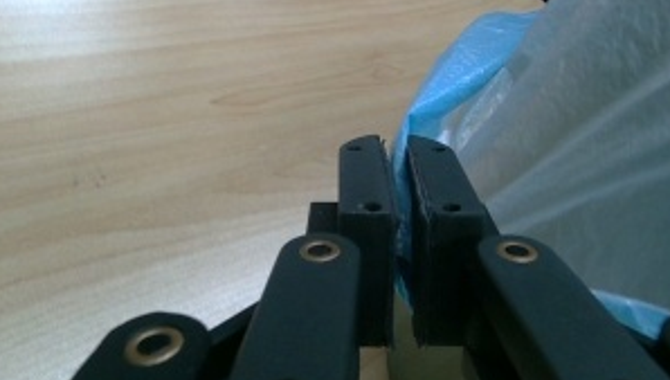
Depth estimate for pixel (318, 282), please. 70mm.
Identify whichever of pixel (410, 365) and pixel (435, 183) lies farther from the camera. Pixel (410, 365).
I'd like the distance from the camera to pixel (95, 201). 213mm.
what's the gap in depth from pixel (421, 246) to pixel (183, 115) 170mm.
Give me the range from the camera to pixel (520, 257). 74mm.
Give me the direct distance from pixel (95, 201) to pixel (520, 257). 191mm.
